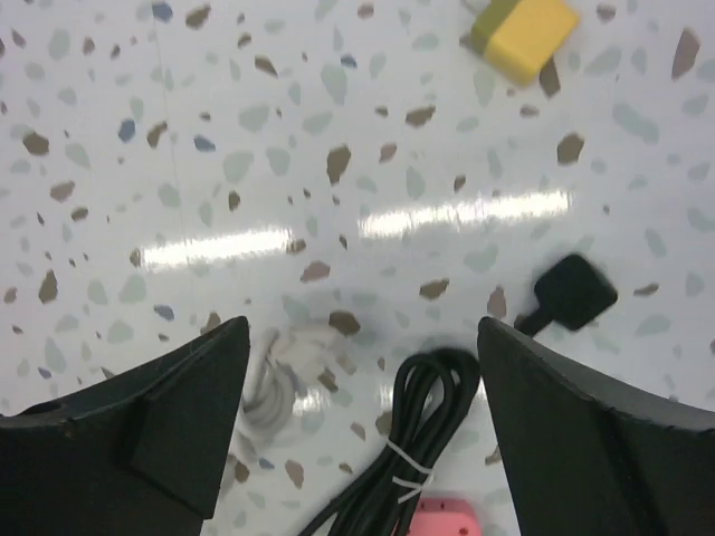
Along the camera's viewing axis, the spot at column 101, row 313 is 0.31 m out.
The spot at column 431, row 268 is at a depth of 0.28 m.
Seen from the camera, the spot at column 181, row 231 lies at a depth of 0.30 m.
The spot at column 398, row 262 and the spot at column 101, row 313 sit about 0.21 m from each other.
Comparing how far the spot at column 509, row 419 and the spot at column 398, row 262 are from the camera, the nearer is the spot at column 509, row 419.
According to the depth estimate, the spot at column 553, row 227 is 0.27 m from the camera.
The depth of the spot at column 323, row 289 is 0.29 m.
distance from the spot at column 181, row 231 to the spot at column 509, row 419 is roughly 0.25 m
